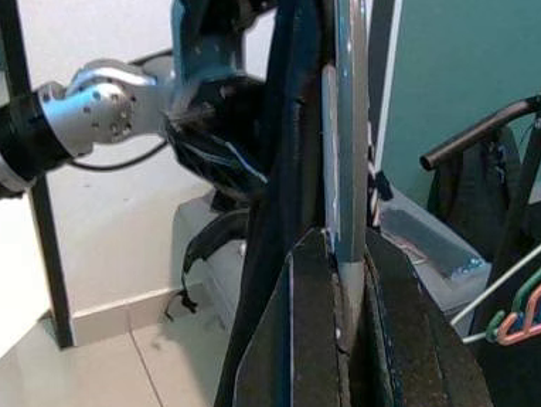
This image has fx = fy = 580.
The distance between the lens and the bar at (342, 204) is 84 mm.
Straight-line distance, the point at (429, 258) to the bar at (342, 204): 1007 mm.
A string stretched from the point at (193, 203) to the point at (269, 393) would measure 1119 mm.
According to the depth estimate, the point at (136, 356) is 1263 mm from the camera.
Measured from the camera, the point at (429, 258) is 1045 mm away.
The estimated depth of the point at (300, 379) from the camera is 68 mm.
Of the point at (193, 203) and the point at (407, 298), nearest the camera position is the point at (407, 298).
